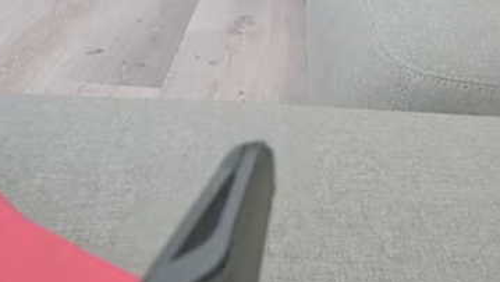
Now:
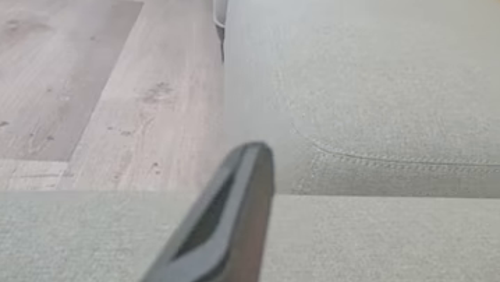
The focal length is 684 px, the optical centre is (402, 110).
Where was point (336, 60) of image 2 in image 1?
out of view
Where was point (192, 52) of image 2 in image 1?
out of view
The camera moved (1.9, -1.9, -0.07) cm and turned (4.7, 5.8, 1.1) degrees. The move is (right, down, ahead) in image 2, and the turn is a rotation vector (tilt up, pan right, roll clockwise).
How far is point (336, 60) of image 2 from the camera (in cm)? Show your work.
Match in image 1: out of view, so can't triangulate
Estimated depth ≈ 79.2 cm
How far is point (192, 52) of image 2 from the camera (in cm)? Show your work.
Match in image 1: out of view, so can't triangulate
Estimated depth ≈ 185.2 cm
